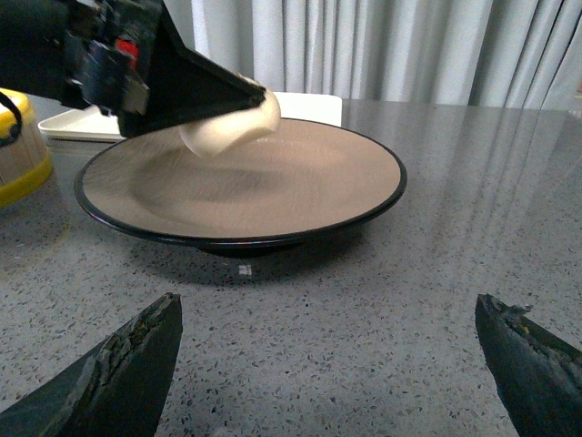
[INFO] remaining end effector advance to the plate seen at 307,181: 19.7 cm
